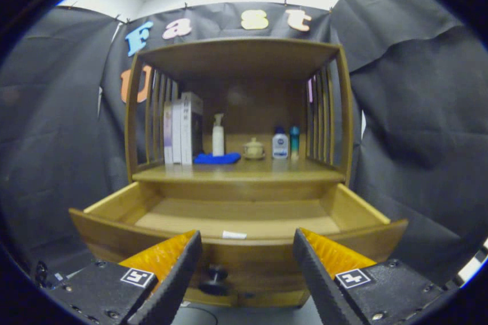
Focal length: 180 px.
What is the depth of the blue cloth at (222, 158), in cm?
59.9
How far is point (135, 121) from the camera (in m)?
0.398
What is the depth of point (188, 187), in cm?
50.1
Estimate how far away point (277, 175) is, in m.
0.437
